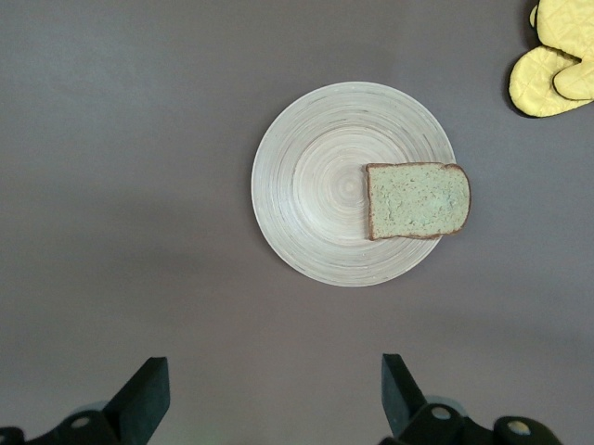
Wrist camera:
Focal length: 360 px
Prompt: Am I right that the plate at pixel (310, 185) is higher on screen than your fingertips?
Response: yes

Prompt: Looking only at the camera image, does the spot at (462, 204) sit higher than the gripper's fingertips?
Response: yes

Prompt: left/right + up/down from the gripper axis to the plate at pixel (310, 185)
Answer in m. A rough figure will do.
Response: right 0.03 metres, up 0.09 metres

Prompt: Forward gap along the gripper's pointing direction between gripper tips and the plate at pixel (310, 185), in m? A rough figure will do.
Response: 0.40 metres

